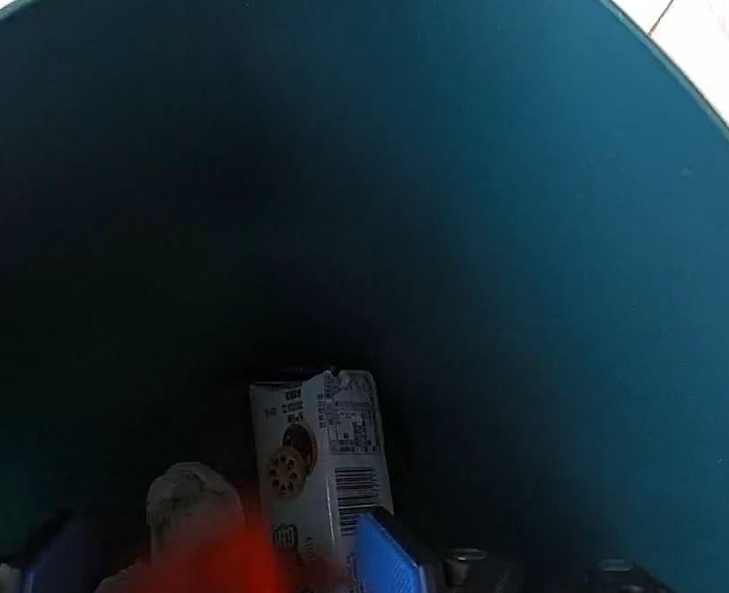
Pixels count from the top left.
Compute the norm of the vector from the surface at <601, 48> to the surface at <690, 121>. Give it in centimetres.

2.4 cm.

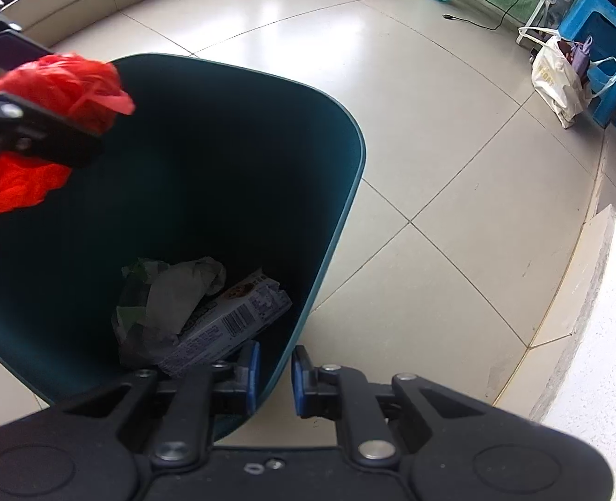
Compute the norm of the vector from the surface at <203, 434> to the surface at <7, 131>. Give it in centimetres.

10.7 cm.

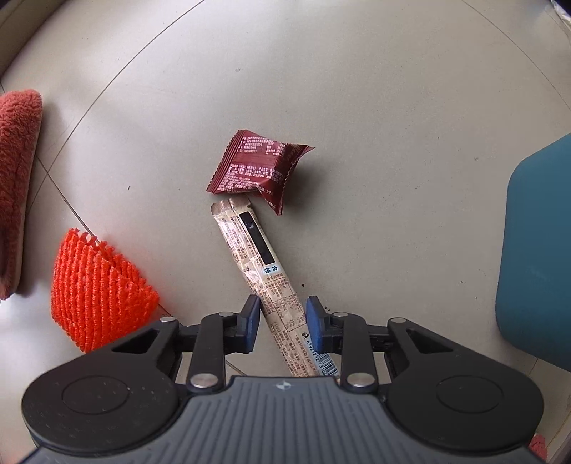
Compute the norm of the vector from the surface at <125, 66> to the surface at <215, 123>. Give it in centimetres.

15.6 cm.

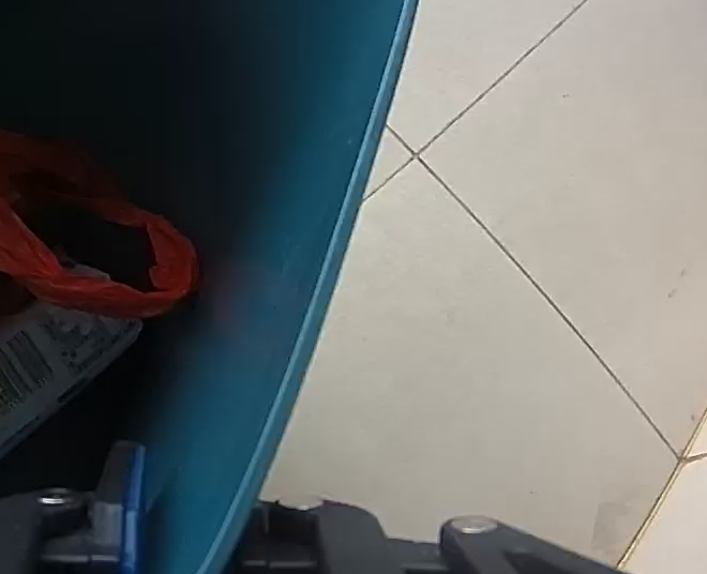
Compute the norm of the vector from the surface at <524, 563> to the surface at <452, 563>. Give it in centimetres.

0.8 cm.

